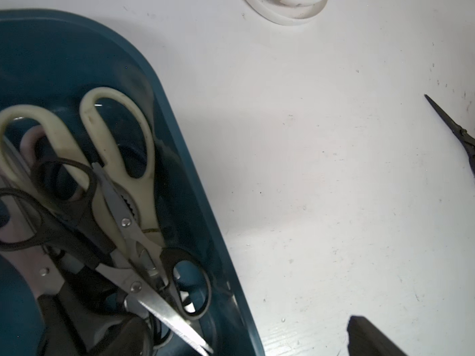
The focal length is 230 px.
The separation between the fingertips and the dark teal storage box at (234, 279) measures 0.033 m.
